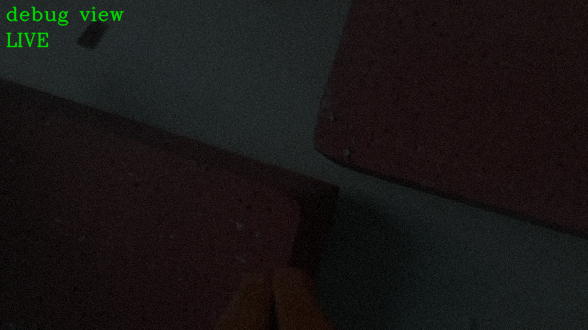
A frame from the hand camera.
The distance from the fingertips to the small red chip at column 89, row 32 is 0.210 m.
